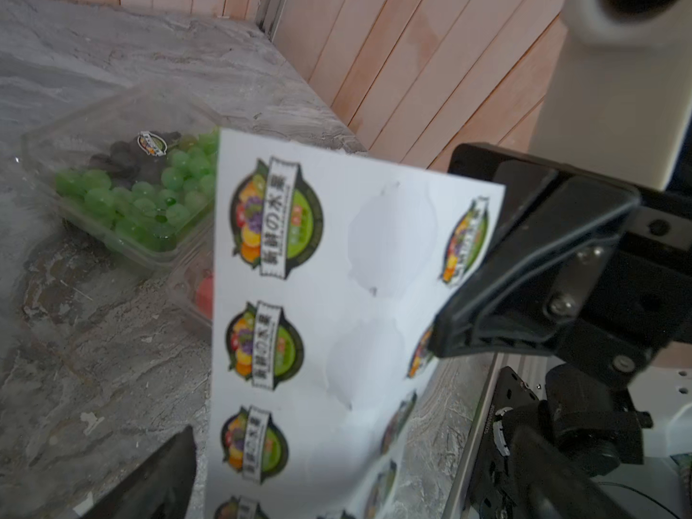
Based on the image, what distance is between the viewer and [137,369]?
24.4cm

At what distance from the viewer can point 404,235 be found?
0.06 metres

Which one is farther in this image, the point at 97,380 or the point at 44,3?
the point at 44,3

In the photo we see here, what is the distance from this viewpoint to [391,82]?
0.59m

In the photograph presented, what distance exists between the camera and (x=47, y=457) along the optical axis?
198 mm

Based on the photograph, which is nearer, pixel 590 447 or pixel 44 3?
pixel 590 447

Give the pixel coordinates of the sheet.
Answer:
(298, 314)

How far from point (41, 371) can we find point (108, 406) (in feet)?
0.15

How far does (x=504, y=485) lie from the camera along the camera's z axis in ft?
1.09

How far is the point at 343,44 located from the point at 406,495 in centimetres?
67.3

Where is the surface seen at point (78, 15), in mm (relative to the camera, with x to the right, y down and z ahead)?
(-330, -283, 403)

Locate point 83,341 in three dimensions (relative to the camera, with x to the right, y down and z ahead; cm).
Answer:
(-19.0, 5.6, 23.7)

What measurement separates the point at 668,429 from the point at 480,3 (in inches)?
21.46

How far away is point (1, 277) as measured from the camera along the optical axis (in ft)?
0.76

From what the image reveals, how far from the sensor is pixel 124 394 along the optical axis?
232mm

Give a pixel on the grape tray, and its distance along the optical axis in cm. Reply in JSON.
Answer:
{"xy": [125, 199], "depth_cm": 25.4}

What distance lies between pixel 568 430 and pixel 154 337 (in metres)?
0.37

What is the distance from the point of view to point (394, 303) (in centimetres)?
6.6
